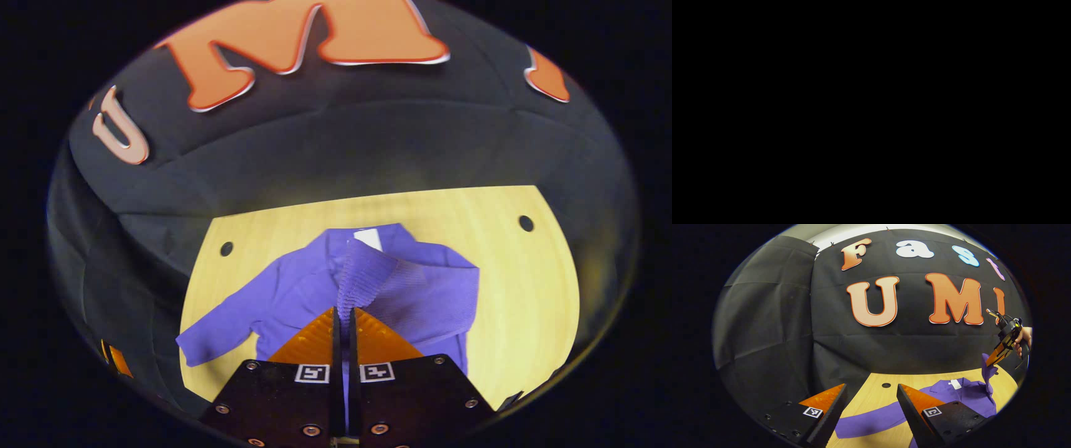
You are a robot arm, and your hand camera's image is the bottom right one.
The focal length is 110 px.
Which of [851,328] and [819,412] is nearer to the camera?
[819,412]

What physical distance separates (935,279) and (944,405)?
0.636m

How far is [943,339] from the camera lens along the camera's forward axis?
21.20 inches

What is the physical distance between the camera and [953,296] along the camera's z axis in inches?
16.69

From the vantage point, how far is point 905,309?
1.834ft

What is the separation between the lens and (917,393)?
4.24 inches

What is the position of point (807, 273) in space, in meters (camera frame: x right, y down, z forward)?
(-0.509, -0.579, 0.610)

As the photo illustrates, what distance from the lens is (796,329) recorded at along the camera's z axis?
0.586m

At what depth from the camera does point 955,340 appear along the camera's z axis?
51.5 cm

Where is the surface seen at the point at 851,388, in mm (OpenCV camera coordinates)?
(-175, 515, 809)

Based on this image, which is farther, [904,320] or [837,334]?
[837,334]

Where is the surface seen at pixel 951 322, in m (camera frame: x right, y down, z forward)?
(0.449, -0.089, 0.483)

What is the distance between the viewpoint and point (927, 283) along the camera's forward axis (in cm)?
46.6

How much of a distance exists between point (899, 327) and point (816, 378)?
756 millimetres

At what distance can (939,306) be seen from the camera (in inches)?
18.79

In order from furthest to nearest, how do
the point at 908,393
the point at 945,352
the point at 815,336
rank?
the point at 815,336 → the point at 945,352 → the point at 908,393

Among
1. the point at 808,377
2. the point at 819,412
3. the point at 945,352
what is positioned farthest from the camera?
the point at 808,377

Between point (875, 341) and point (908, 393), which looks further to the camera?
point (875, 341)

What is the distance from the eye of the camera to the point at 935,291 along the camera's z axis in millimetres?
460

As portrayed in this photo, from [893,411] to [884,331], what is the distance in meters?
0.513

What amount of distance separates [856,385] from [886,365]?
1.124 ft

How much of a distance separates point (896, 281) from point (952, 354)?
62.5 centimetres

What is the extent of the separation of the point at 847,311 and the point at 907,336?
42.9 cm
